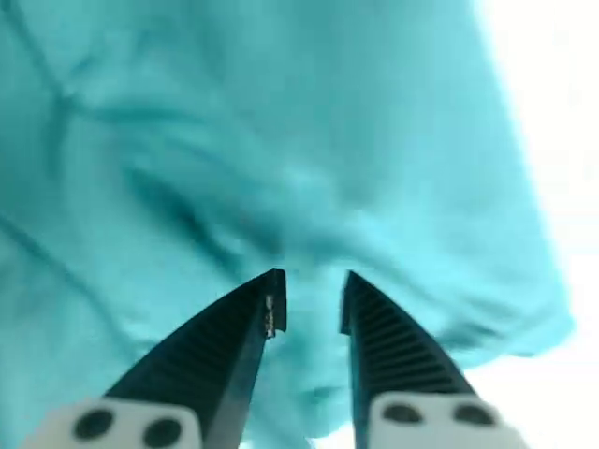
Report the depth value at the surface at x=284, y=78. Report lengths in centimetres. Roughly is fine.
14 centimetres from the camera.
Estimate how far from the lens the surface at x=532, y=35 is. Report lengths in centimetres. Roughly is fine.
Around 14 centimetres.
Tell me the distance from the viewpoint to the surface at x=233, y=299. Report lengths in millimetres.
Roughly 119 millimetres.
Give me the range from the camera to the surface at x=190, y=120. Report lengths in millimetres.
About 133 millimetres.
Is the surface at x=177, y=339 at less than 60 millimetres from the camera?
No.
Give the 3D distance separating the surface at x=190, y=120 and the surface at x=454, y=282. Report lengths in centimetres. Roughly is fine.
Roughly 12 centimetres.
